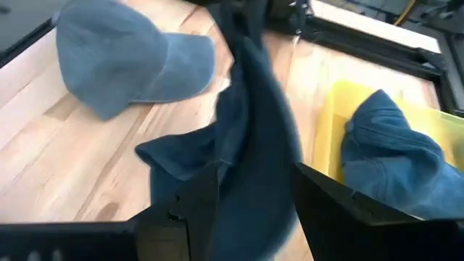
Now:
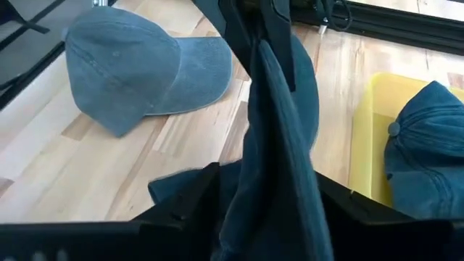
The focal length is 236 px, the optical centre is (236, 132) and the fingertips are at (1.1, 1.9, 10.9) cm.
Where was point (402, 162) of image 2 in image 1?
[353, 153]
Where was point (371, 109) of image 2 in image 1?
[332, 110]
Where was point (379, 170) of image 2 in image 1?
[336, 160]
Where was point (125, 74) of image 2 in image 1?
[115, 61]
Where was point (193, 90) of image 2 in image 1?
[178, 82]
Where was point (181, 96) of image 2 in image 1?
[167, 86]
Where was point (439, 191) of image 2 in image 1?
[379, 175]
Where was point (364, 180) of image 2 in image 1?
[323, 167]
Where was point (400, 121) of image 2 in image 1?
[354, 120]
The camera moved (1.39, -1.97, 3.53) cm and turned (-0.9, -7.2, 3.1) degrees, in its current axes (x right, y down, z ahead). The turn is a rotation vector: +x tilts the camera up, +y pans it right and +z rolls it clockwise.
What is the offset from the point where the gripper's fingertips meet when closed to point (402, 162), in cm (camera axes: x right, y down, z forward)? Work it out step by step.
Match in image 1: (353, 153)
Lens distortion: small
Without the rotation = (353, 153) rotated by (0.9, 7.2, -3.1) degrees = (393, 143)
Parallax in y = 143 - 162 = -19 px
Pixels from centre = 143 - 132 = 11 px
Depth = (focal length · move down - pixels from centre · move ahead) / parallax = (236 · (-1.97) - 11 · 3.53) / (-19) = (-464.92 - 38.83) / (-19) = -503.75 / (-19) = 26.5 cm
Right of the camera ≈ 18.9 cm
Down from the camera ≈ 3.5 cm
From the fingertips = (right, down, depth) - fingertips = (18.9, 3.5, 26.5) - (1.1, 1.9, 10.9) = (17.8, 1.6, 15.6) cm
Between the fingers? no
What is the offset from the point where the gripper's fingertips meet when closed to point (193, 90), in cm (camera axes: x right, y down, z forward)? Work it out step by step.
Match in image 1: (178, 82)
Lens distortion: small
Without the rotation = (178, 82) rotated by (0.9, 7.2, -3.1) degrees = (206, 82)
Parallax in x = 206 - 193 = 13 px
Pixels from centre = 206 - 236 = -30 px
Depth = (focal length · move right - pixels from centre · move ahead) / parallax = (236 · 1.39 - (-30) · 3.53) / 13 = (328.04 - (-105.9)) / 13 = 433.94 / 13 = 33.4 cm
Right of the camera = (x - centre x) · depth / focal length = (193 - 236) · 33.4 / 236 = -6.1 cm
Down from the camera = (y - centre y) · depth / focal length = (90 - 132) · 33.4 / 236 = -5.9 cm
From the fingertips = (right, down, depth) - fingertips = (-6.1, -5.9, 33.4) - (1.1, 1.9, 10.9) = (-7.2, -7.8, 22.5) cm
Between the fingers? no
